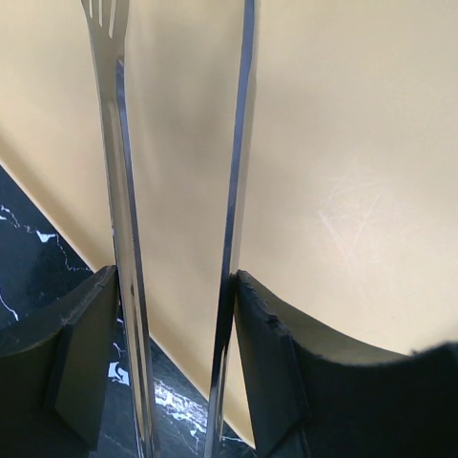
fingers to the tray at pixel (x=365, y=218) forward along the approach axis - 0.033 metres
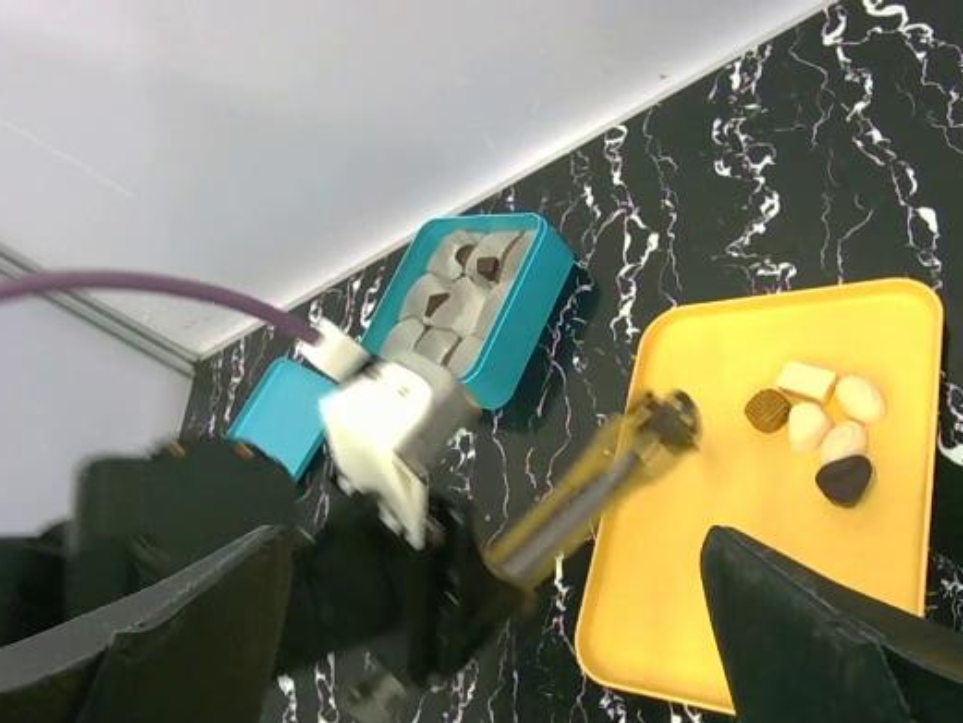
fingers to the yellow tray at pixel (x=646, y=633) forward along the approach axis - 0.148 metres
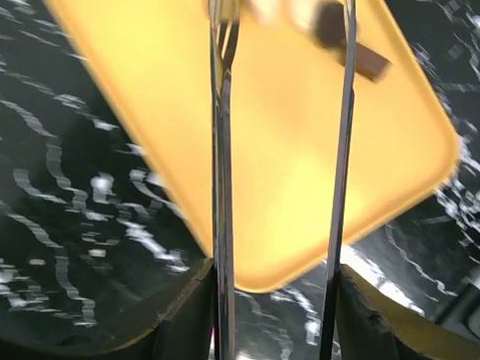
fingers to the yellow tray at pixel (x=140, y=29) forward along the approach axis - 0.228 metres
